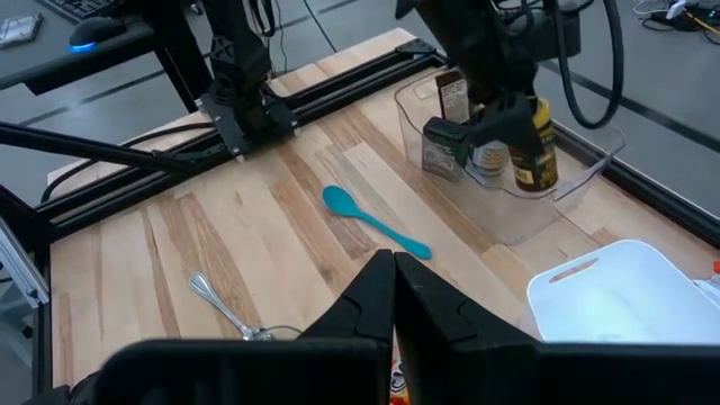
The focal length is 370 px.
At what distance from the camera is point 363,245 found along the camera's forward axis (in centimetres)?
48.2

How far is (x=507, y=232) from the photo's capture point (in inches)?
18.45

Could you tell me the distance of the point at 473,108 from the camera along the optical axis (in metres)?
0.404

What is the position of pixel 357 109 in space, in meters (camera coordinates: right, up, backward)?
(-0.007, 0.173, -0.667)

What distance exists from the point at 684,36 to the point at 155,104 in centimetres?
340.9

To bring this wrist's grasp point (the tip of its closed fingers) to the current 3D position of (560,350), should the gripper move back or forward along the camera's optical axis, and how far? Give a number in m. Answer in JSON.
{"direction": "back", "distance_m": 0.074}

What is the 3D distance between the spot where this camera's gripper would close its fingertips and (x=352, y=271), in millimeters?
357

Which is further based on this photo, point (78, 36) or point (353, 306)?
point (78, 36)

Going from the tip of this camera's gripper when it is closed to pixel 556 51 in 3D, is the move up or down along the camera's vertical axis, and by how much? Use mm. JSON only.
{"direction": "up", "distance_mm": 162}

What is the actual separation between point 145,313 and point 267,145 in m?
0.316

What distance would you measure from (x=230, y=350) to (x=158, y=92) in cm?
291.2

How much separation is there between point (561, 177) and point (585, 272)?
0.191 meters

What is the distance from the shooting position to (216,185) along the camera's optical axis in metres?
0.587

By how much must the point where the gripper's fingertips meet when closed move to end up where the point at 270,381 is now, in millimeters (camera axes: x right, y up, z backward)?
(-19, 1, 74)

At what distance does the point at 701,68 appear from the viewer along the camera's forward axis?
206.6 centimetres

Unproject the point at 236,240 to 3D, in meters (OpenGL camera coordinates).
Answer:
(-0.173, -0.050, -0.511)

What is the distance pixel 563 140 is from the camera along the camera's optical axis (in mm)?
545

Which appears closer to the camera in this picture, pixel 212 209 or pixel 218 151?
pixel 212 209

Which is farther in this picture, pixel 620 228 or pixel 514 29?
pixel 620 228

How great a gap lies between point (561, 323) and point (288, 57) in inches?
104.90

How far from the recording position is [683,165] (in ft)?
5.401

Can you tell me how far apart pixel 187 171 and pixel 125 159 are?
3.58 inches

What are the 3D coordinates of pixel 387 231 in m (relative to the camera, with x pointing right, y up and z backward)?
(0.036, -0.035, -0.488)

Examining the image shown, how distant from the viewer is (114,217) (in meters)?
0.566

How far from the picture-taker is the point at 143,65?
2754mm

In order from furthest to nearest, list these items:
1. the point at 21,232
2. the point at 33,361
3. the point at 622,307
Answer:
the point at 21,232 > the point at 33,361 > the point at 622,307

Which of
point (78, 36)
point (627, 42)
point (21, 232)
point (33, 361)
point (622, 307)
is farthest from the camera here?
point (627, 42)
